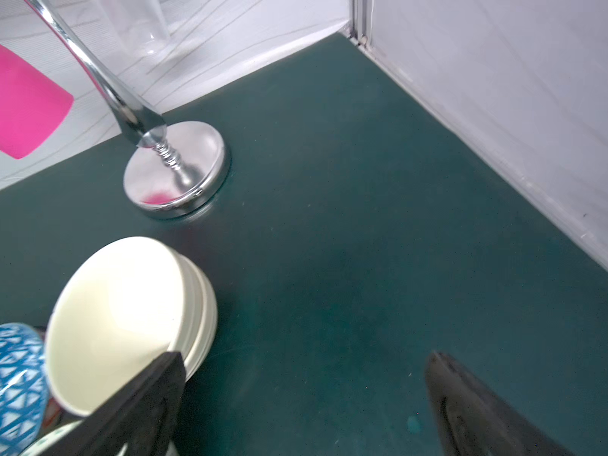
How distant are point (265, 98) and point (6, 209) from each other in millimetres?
444

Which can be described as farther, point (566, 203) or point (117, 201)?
point (117, 201)

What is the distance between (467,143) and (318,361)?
30.5cm

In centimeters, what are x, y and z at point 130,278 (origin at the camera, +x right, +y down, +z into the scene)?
(-16.2, 4.4, 23.4)

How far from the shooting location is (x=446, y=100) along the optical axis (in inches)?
14.43

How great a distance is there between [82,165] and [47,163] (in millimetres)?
89

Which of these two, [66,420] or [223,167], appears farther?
[223,167]

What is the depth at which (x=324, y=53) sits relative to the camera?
468 mm

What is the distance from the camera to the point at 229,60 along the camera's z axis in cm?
45.0

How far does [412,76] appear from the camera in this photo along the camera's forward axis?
41.5 cm

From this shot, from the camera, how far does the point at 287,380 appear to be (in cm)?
23.4

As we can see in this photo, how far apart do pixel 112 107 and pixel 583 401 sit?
493 mm

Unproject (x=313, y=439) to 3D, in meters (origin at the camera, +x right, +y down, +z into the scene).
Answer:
(0.007, 0.162, 0.213)

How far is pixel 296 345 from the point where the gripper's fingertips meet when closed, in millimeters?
160

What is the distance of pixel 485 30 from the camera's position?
284 millimetres

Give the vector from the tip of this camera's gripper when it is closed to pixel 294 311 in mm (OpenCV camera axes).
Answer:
(-7, 30, 166)

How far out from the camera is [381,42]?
462mm

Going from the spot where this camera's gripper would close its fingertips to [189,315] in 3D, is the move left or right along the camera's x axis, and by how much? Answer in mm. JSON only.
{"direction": "left", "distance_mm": 84}

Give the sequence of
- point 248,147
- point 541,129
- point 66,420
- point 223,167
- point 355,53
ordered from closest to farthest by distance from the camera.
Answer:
point 66,420 < point 541,129 < point 223,167 < point 248,147 < point 355,53

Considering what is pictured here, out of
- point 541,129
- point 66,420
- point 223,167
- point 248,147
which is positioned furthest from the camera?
point 248,147

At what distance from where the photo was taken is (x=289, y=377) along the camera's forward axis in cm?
23.5

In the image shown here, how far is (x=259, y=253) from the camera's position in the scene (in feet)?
0.972

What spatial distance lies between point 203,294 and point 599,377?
12.66 inches

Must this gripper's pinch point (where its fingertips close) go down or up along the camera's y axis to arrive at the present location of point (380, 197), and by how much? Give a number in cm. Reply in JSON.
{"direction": "up", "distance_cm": 8.3}

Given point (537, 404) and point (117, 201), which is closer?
point (537, 404)

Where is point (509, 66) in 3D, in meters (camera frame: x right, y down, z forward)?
(0.217, -0.160, 0.275)

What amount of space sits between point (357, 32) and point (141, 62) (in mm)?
388
